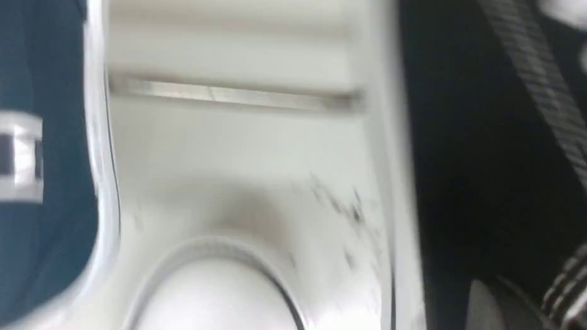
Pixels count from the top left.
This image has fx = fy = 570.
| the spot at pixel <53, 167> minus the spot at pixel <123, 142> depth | -10.7 centimetres. |
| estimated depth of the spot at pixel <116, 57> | 28.7 centimetres. |
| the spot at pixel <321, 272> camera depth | 28.2 centimetres. |
